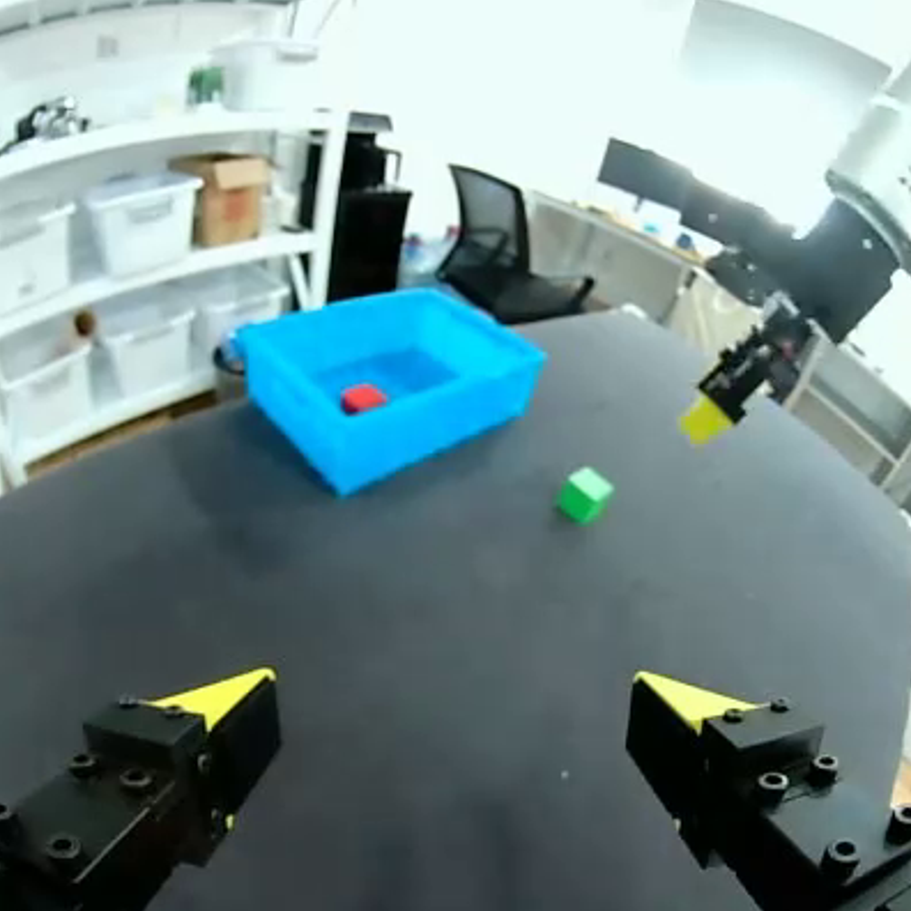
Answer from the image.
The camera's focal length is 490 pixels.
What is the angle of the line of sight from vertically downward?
52 deg
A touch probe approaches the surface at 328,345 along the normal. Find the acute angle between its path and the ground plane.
4 deg
